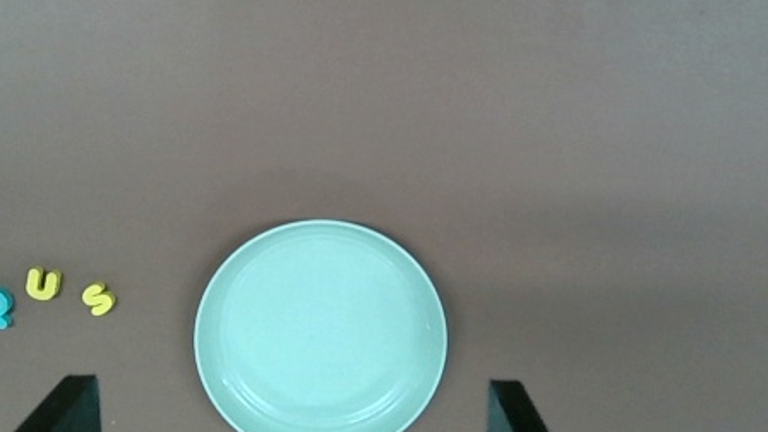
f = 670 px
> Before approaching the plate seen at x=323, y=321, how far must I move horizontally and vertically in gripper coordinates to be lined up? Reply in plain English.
You'd move 0.002m left and 0.119m down.
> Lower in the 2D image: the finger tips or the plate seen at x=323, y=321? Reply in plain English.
In the 2D image, the finger tips appear lower than the plate seen at x=323, y=321.
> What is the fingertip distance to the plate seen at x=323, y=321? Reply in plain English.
Around 0.381m, I'd say.
